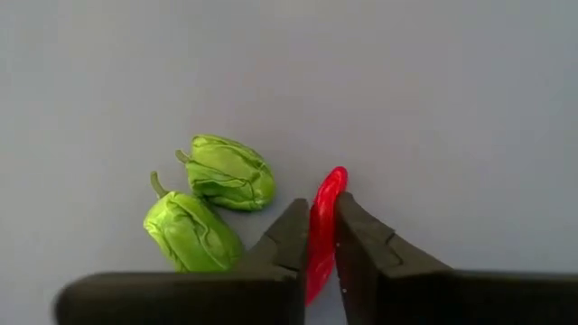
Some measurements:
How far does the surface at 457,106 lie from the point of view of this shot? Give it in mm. Around 106 millimeters.
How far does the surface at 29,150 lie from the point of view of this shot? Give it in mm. Around 137 millimeters.
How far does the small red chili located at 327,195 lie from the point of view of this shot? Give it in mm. Around 101 millimeters.
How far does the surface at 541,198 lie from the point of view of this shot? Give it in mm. Around 92 millimeters.
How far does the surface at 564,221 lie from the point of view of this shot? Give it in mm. Around 89 millimeters.
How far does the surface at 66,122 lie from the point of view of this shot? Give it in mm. Around 138 millimeters.
